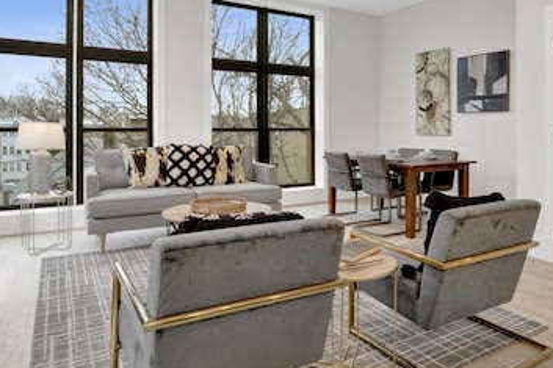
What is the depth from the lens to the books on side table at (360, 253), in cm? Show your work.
Edges: (340, 256), (380, 249)
Physical size across the view: about 18.5 cm
Apparent size = sqrt((380 - 340)^2 + (256 - 249)^2) = 41 px
Focal length: about 440 px
Distance = focal length * physical size / apparent size = 440 * 18.5 / 41 = 198.5 cm
